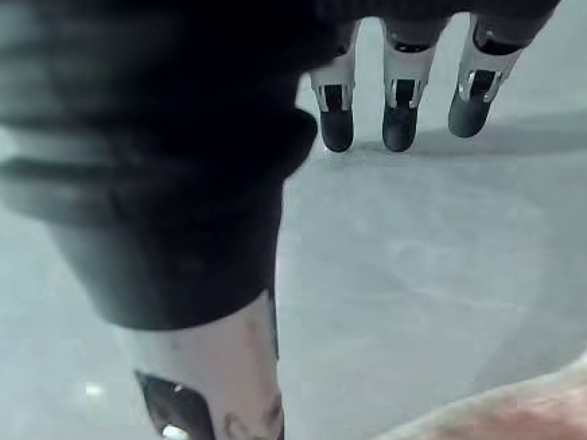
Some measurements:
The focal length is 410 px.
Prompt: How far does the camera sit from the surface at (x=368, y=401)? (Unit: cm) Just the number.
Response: 15

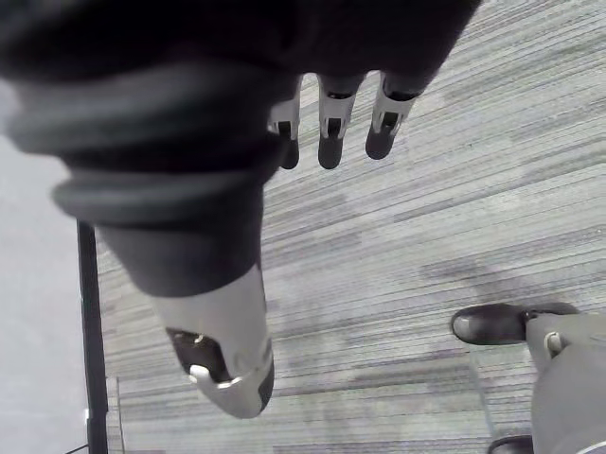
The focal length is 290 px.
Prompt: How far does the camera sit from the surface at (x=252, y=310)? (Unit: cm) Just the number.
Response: 7

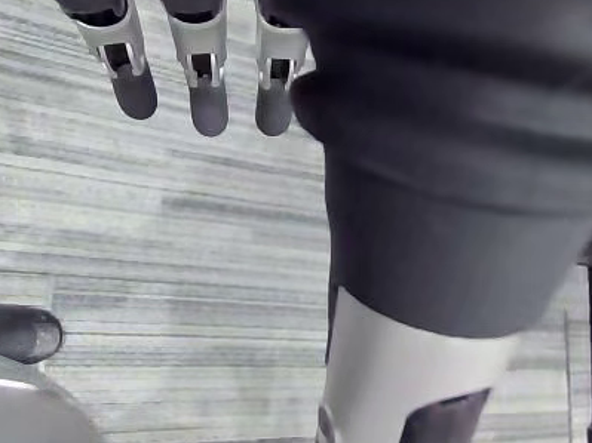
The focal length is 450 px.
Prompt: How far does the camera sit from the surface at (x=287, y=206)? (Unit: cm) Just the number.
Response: 67

